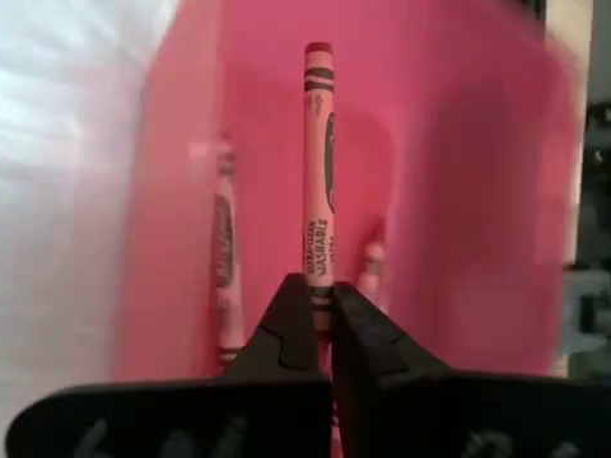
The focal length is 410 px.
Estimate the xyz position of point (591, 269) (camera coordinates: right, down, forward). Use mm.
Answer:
(194, 27, 289)

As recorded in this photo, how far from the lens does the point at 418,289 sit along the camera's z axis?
18.4cm

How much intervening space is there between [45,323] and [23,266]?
1.6 cm

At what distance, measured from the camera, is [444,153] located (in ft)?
0.566

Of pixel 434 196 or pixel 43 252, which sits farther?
pixel 434 196

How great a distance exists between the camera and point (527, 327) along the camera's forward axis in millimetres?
150

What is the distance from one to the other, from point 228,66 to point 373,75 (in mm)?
64

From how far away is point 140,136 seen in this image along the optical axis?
0.362ft

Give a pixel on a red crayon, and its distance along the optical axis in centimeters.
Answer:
(317, 152), 9.7 centimeters

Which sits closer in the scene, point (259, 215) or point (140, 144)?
point (140, 144)

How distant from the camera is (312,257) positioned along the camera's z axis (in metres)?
0.094

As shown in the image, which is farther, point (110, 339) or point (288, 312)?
point (110, 339)

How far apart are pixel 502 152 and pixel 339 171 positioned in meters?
0.059

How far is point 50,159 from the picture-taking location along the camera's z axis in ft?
0.321

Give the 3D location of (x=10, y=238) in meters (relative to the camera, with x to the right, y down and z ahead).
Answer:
(-0.070, 0.002, 0.093)

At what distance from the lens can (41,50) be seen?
9.6 cm

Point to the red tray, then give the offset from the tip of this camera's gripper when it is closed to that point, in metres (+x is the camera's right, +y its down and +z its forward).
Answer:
(444, 191), offset (0.054, -0.035, 0.066)

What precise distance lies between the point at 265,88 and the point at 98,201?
0.214 feet

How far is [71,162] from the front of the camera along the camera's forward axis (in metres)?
0.101
